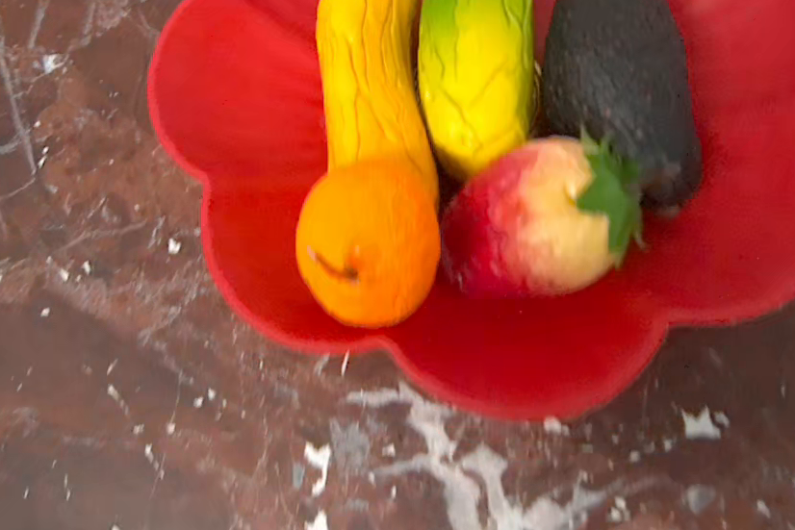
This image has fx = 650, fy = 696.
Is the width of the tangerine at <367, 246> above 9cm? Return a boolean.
false
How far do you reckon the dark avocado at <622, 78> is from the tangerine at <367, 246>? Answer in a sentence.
The distance separating the dark avocado at <622, 78> and the tangerine at <367, 246> is roughly 10.7cm.
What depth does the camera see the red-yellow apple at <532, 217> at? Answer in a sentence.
The distance between the lens and the red-yellow apple at <532, 217> is 20.8cm.
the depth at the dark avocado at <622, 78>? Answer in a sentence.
From where the picture was taken, the dark avocado at <622, 78> is about 22.6cm away.
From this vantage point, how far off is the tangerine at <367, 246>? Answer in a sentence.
The estimated depth of the tangerine at <367, 246> from the camera is 20.1cm.
